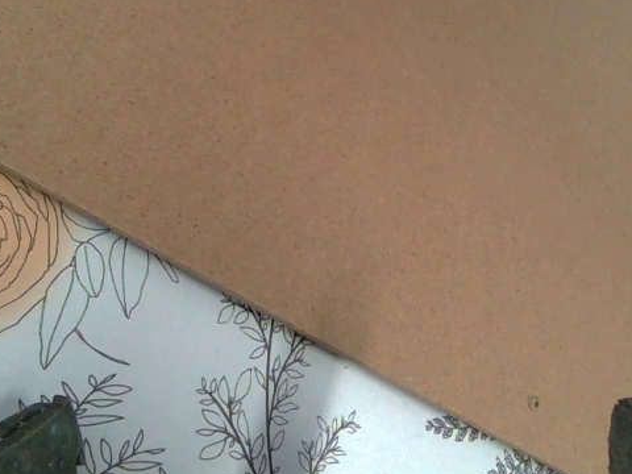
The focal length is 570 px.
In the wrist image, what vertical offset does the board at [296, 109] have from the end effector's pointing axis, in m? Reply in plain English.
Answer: The up/down move of the end effector in its own frame that lines it up with the board at [296, 109] is 0.036 metres up.
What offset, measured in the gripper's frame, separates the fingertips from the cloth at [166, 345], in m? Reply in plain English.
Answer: Measured from the fingertips in the gripper frame, the cloth at [166, 345] lies 0.035 metres to the left, 0.001 metres up and 0.022 metres forward.
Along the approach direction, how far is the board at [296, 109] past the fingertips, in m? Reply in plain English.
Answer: The forward offset of the board at [296, 109] from the gripper's fingertips along the approach axis is 0.075 metres.
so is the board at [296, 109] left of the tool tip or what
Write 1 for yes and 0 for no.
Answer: 1
